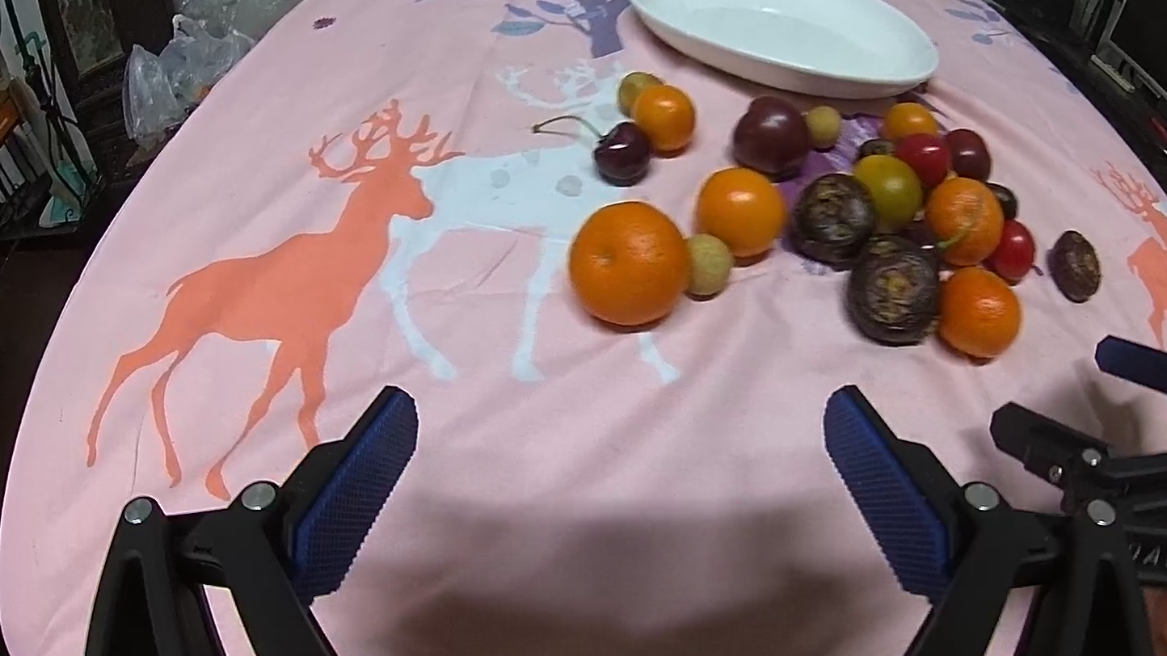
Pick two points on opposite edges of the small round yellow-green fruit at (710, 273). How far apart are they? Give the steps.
Real size: about 2.5 cm
Opposite edges: (709, 234), (711, 296)
Apparent size = sqrt((711 - 709)^2 + (296 - 234)^2) = 62 px
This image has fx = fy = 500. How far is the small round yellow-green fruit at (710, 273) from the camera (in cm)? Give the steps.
Depth = focal length * real size / apparent size = 500 * 2.5 / 62 = 20.2 cm
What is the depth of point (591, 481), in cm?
15.0
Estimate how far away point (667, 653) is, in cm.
11.2
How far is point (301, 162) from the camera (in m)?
0.248
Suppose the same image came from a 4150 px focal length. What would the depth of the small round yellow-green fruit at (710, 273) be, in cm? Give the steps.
Depth = focal length * real size / apparent size = 4150 * 2.5 / 62 = 167.3 cm
